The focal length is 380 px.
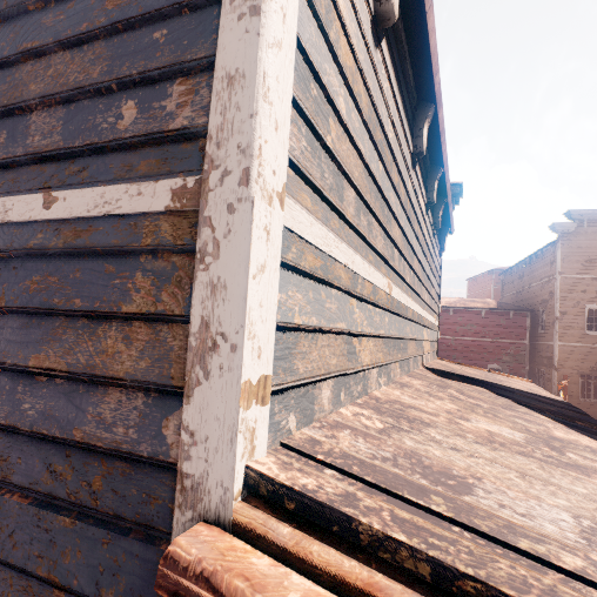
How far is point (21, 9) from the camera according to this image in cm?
164

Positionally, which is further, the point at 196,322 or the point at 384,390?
the point at 384,390

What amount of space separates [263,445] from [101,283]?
0.75 m

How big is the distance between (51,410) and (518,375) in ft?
91.0

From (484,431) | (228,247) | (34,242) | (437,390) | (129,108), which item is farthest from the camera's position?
(437,390)

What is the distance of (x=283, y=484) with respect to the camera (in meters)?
0.98

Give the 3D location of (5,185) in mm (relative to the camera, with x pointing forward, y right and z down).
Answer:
(1556, -1125, -433)

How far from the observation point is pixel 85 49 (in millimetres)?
1458

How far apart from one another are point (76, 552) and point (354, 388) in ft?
4.60

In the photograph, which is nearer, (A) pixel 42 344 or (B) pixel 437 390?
(A) pixel 42 344

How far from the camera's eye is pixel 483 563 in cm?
84

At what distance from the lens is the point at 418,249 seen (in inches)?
183

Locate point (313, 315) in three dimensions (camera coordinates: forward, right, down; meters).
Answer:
(1.52, 0.06, 0.07)

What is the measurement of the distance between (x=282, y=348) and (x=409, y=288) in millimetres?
3060

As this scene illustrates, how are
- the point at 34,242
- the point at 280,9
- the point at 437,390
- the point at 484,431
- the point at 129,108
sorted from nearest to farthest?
the point at 280,9, the point at 129,108, the point at 34,242, the point at 484,431, the point at 437,390

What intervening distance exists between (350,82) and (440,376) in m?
3.89

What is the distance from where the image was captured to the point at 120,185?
4.24 feet

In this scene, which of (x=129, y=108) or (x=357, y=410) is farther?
(x=357, y=410)

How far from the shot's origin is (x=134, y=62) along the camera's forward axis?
1.33 m

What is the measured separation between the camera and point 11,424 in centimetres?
139

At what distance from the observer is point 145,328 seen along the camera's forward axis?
1208 millimetres

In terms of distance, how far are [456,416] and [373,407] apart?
2.59ft

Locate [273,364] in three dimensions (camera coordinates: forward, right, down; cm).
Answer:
(123, -8, 22)
